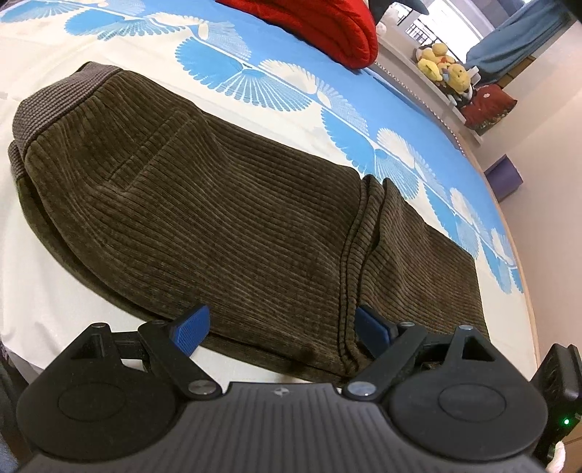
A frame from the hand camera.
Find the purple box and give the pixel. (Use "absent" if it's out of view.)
(504, 178)
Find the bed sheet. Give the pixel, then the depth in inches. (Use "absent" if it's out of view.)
(55, 291), 5.6 inches
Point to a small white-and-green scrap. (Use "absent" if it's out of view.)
absent
